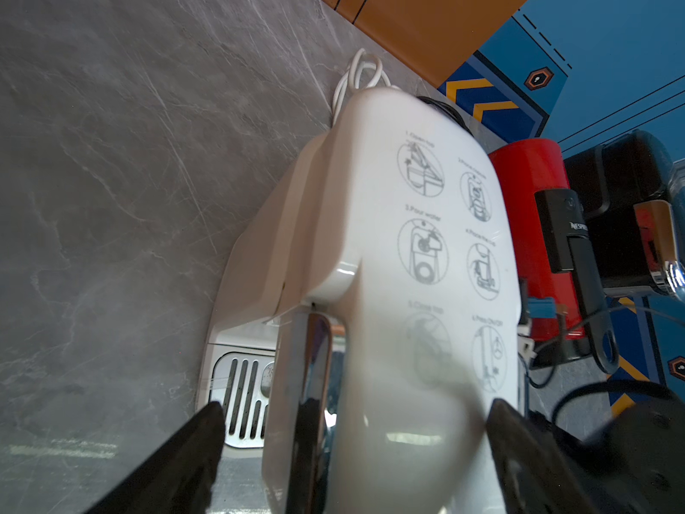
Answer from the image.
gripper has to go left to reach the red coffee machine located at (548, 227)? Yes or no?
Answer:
No
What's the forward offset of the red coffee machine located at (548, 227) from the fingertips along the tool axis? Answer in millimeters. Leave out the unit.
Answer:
181
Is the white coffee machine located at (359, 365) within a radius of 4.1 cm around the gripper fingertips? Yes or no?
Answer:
Yes
